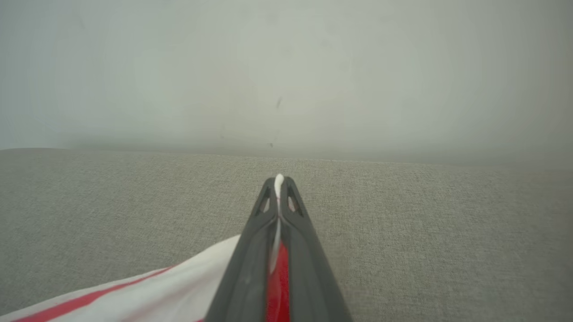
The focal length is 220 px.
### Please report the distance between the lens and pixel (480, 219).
Somewhere near 14.3cm.

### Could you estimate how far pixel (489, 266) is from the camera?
Its depth is about 12.2cm.

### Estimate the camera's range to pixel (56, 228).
It's roughly 19.0cm from the lens.

